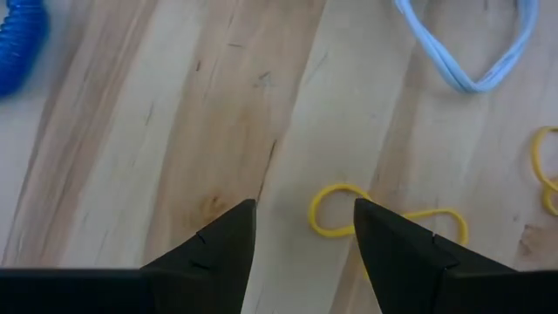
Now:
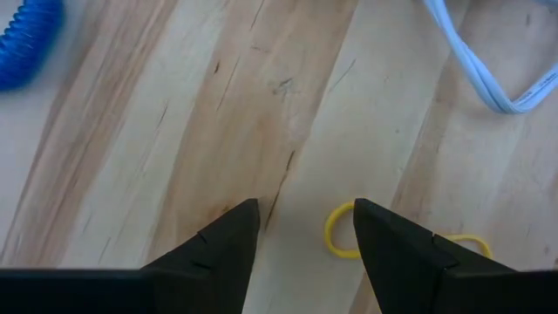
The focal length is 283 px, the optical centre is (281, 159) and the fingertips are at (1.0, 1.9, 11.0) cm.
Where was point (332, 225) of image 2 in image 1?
[316, 207]
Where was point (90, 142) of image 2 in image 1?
[82, 143]
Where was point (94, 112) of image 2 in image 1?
[84, 115]
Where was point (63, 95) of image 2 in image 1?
[52, 100]
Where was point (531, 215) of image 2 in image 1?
[499, 187]
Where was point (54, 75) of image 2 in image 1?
[43, 80]
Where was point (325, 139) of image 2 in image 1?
[305, 128]
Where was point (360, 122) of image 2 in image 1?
[336, 110]
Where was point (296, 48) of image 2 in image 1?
[272, 44]
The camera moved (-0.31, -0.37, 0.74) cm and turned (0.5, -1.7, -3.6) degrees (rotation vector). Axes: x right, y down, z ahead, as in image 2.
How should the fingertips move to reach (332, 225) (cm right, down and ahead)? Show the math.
Match in image 1: (316, 207)
Lens distortion: small
With the camera's turn undone = (316, 207) rotated by (-0.5, 1.7, 3.6) degrees = (321, 212)
Parallax in y = 212 - 225 = -13 px
Pixels from centre = 212 - 159 = 53 px
Depth = (focal length × move down - pixels from centre × move ahead) / parallax = (283 × (-0.37) - 53 × 0.74) / (-13) = (-104.71 - 39.22) / (-13) = -143.93 / (-13) = 11.1 cm
Right of the camera = (x - centre x) × depth / focal length = (332 - 281) × 11.1 / 283 = 2.0 cm
Down from the camera = (y - centre y) × depth / focal length = (225 - 159) × 11.1 / 283 = 2.6 cm
Offset = (right, down, depth) - fingertips = (2.0, 2.6, 11.1) - (1.0, 1.9, 11.0) = (1.0, 0.7, 0.1) cm
Between the fingers? yes
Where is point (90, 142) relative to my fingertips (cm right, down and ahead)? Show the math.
Match in image 1: (82, 143)
Lens distortion: small
With the camera's turn undone = (82, 143) rotated by (-0.5, 1.7, 3.6) degrees = (96, 134)
Parallax in y = 134 - 142 = -8 px, too small to triangulate
Depth by eye ≈ 9.7 cm
Right of the camera = (x - centre x) × depth / focal length = (90 - 281) × 9.7 / 283 = -6.5 cm
Down from the camera = (y - centre y) × depth / focal length = (142 - 159) × 9.7 / 283 = -0.6 cm
Offset = (right, down, depth) - fingertips = (-6.5, -0.6, 9.7) - (1.0, 1.9, 11.0) = (-7.5, -2.5, -1.3) cm
Between the fingers? no
